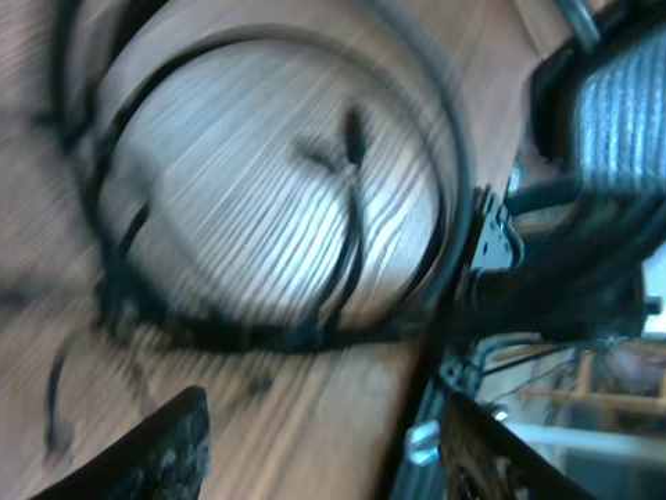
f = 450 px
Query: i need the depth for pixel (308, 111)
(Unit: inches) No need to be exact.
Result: 14 inches.
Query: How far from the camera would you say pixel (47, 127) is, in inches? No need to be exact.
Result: 9 inches.
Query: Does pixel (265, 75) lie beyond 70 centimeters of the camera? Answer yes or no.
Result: No.
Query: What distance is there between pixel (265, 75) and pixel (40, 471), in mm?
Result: 270 millimeters.
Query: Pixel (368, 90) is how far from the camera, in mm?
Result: 406 millimeters.
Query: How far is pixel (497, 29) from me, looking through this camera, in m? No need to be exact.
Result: 0.64 meters.
